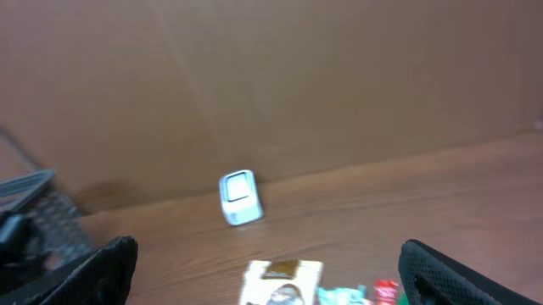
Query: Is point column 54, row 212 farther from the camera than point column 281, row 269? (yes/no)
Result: yes
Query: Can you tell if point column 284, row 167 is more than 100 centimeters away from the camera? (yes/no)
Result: no
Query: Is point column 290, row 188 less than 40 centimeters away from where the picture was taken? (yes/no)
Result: no
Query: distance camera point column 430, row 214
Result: 56.7 centimeters
